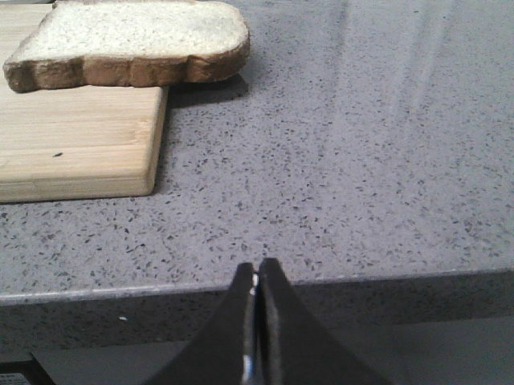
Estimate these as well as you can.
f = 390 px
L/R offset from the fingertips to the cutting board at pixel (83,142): 8.7 centimetres to the left
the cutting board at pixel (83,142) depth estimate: 19.3 centimetres
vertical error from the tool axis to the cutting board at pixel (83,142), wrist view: 2.2 centimetres up
